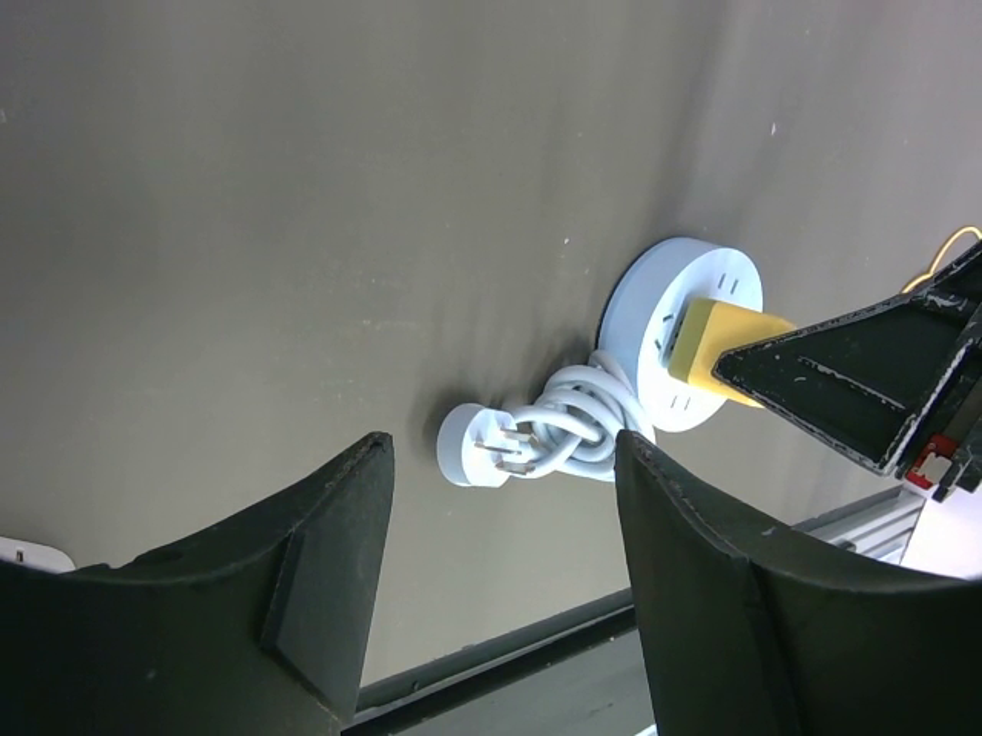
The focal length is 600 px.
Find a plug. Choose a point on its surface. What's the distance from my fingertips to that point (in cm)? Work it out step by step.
Where the fingertips would meet: pixel (502, 446), depth ≈ 14.9 cm
Plug: pixel (482, 448), depth ≈ 25.2 cm
Forward = object depth - fingertip depth = 25.2 - 14.9 = 10.3 cm
Right of the fingertips ≈ -0.8 cm
Down from the fingertips ≈ 1.4 cm
Total distance = √(forward² + right² + down²) = √(10.3² + (-0.8)² + 1.4²) = 10.4 cm
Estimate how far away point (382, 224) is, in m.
0.217
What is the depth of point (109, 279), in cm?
17.4
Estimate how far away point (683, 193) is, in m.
0.305
